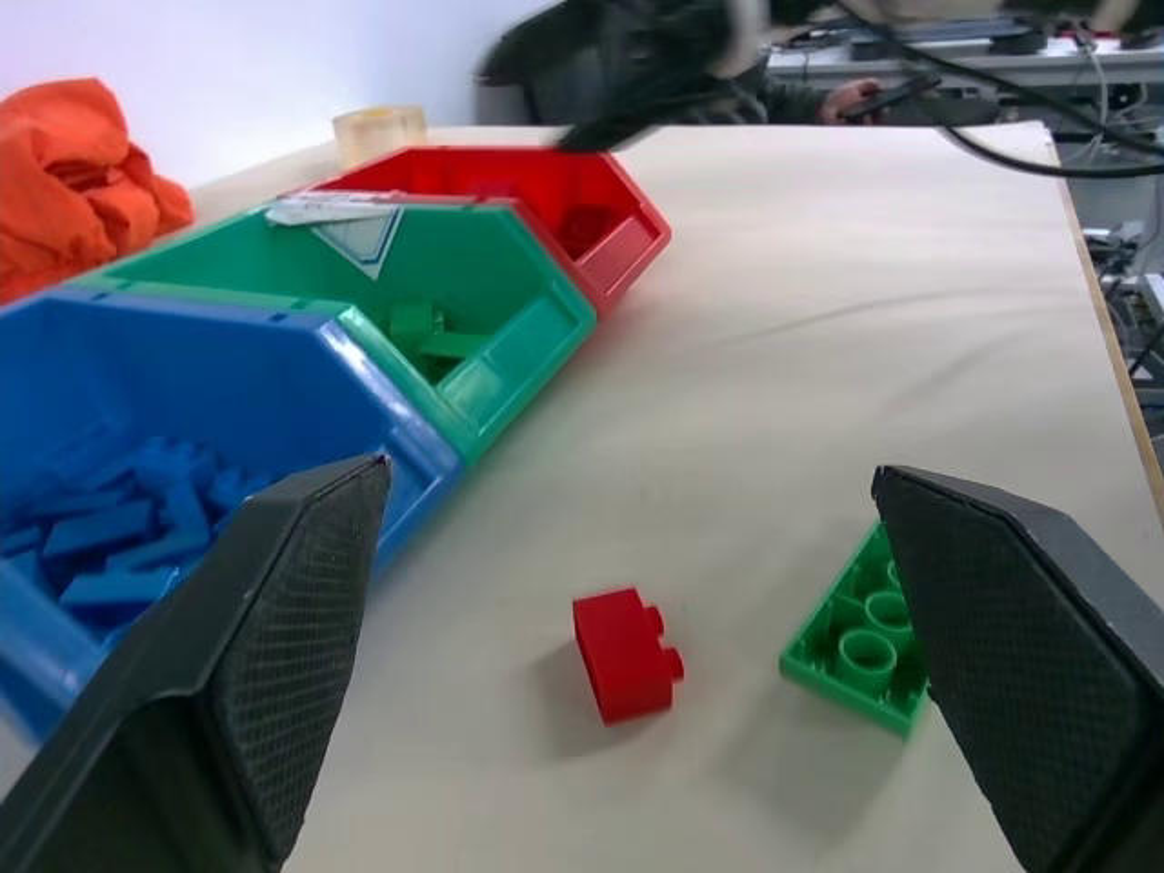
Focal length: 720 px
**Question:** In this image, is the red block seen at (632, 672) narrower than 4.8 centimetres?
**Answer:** Yes

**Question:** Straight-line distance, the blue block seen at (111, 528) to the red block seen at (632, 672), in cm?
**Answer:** 18.2 centimetres

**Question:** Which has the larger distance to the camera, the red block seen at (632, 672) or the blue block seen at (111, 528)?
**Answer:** The blue block

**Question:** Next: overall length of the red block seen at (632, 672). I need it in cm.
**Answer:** 3.3 centimetres

